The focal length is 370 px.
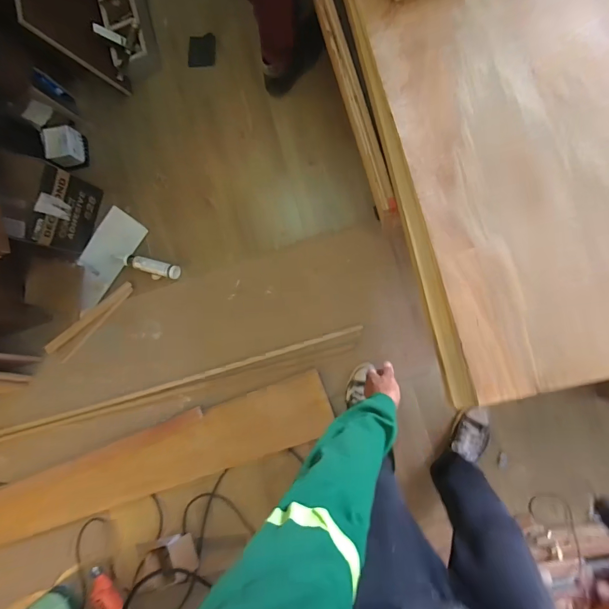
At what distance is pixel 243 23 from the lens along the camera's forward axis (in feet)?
4.25

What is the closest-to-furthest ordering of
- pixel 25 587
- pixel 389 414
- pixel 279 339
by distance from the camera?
pixel 389 414 → pixel 279 339 → pixel 25 587

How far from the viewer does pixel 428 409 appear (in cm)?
115.6

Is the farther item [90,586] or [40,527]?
[40,527]

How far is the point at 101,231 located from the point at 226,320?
58.6cm

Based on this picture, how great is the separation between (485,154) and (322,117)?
68.9 centimetres

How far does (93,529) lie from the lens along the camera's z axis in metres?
1.43

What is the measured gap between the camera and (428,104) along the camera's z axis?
29.09 inches

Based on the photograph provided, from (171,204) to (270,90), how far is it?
1.740 ft

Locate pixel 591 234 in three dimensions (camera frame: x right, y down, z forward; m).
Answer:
(0.524, -0.128, 0.662)

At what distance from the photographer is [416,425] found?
3.846ft

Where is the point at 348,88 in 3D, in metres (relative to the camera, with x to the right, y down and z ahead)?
(0.104, -0.503, 0.866)

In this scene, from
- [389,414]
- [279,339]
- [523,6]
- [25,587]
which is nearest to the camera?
[389,414]

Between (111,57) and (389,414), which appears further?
(111,57)

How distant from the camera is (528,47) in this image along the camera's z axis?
70.0 cm

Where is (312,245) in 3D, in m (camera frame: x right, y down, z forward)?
(0.031, -0.205, 1.291)

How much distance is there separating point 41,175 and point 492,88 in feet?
4.26

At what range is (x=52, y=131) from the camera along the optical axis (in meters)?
1.33

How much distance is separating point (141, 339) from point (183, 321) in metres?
0.18

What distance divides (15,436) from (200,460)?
3.604 feet

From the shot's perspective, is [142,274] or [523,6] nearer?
[523,6]

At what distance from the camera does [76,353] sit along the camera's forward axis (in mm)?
1511

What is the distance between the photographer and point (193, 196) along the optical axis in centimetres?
135.8
